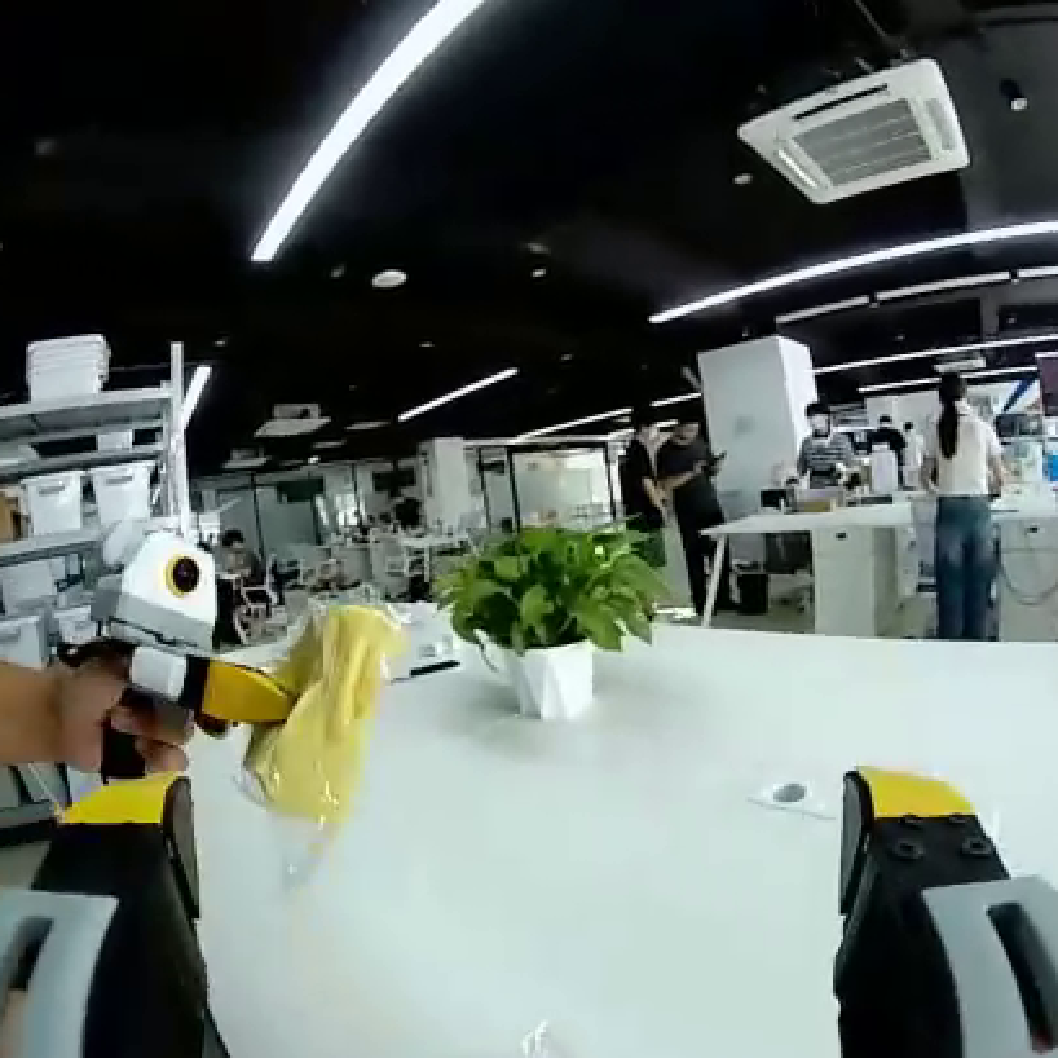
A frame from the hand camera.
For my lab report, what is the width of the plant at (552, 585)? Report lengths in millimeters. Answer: I'd put it at 182 mm.
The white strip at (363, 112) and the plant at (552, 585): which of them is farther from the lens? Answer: The white strip is further.
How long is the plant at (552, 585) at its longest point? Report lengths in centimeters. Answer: Probably 36.0 cm.
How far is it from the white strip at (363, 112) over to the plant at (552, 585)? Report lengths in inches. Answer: Best guess: 79.2 in.
